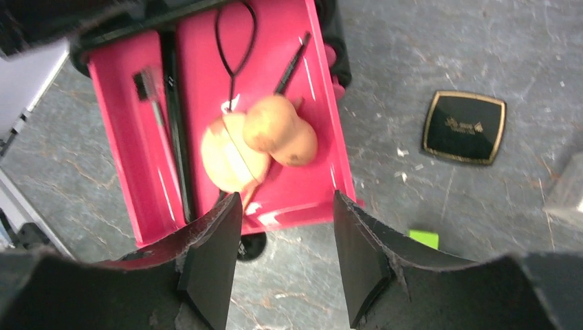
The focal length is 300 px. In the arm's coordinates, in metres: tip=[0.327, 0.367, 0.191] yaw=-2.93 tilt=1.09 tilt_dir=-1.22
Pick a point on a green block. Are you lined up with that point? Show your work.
Green block: pixel (427, 235)
Where the gripper would land if lowered vertically: (313, 206)
Gap right in the image ~ 0.088 m
Gap up in the image ~ -0.023 m
Image right, in the arm's axes = (cos(yaw), sin(yaw)) = (cos(-2.93), sin(-2.93)) = (-0.978, -0.210)
Image up, in the arm's axes = (-sin(yaw), cos(yaw)) = (0.210, -0.978)
Move = gap right * image right + gap up * image up = 0.088 * (-0.978, -0.210) + (-0.023) * (0.210, -0.978) = (-0.091, 0.004) m
New position = tip + move = (0.327, 0.367) + (-0.091, 0.004) = (0.236, 0.371) m
Distance to move = sqrt((-0.091)**2 + 0.004**2) = 0.091 m
Lined up (within 0.02 m)? 0.091 >= 0.02, so no
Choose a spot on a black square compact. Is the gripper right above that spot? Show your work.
Black square compact: pixel (466, 115)
Where the gripper would land if lowered vertically: (313, 206)
Gap right in the image ~ 0.131 m
Gap up in the image ~ 0.086 m
Image right, in the arm's axes = (cos(yaw), sin(yaw)) = (cos(-2.93), sin(-2.93)) = (-0.978, -0.210)
Image up, in the arm's axes = (-sin(yaw), cos(yaw)) = (0.210, -0.978)
Move = gap right * image right + gap up * image up = 0.131 * (-0.978, -0.210) + 0.086 * (0.210, -0.978) = (-0.110, -0.112) m
New position = tip + move = (0.327, 0.367) + (-0.110, -0.112) = (0.217, 0.255) m
Distance to move = sqrt((-0.110)**2 + (-0.112)**2) = 0.157 m
Lined up (within 0.02 m)? 0.157 >= 0.02, so no
